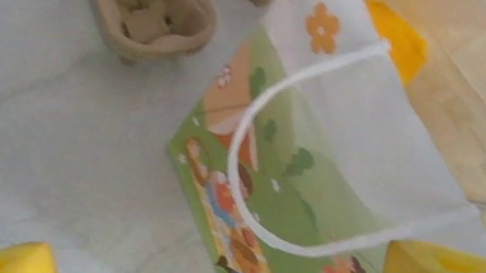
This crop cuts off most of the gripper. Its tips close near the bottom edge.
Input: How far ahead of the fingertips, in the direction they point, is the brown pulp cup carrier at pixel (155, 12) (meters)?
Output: 0.413 metres
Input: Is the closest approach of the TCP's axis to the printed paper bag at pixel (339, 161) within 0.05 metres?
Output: Nope
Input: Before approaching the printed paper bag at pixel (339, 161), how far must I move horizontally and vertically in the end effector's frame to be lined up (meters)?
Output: Right: 0.061 metres and down: 0.071 metres
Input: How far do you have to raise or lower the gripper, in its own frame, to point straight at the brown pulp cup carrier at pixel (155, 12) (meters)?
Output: Down: 0.086 metres
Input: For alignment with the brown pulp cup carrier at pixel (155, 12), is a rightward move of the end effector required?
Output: Nope
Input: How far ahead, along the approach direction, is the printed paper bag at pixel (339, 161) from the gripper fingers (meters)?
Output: 0.135 metres
